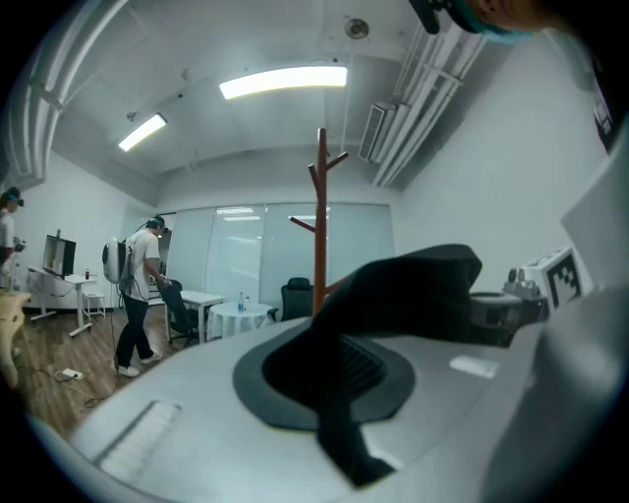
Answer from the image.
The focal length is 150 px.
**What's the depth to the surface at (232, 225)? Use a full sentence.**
Relative to the camera, the surface at (232, 225) sits at a depth of 2.44 meters.

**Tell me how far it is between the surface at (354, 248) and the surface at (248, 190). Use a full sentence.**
The distance from the surface at (354, 248) to the surface at (248, 190) is 2.22 meters.

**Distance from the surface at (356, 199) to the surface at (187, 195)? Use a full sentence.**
In the real scene, the surface at (187, 195) and the surface at (356, 199) are separated by 3.60 meters, point to point.

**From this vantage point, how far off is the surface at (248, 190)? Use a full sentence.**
The picture puts the surface at (248, 190) at a depth of 2.58 meters.

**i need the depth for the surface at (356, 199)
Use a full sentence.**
The distance between the lens and the surface at (356, 199) is 2.53 meters.

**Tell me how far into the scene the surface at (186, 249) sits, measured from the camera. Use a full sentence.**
The surface at (186, 249) lies at roughly 2.38 meters from the camera.

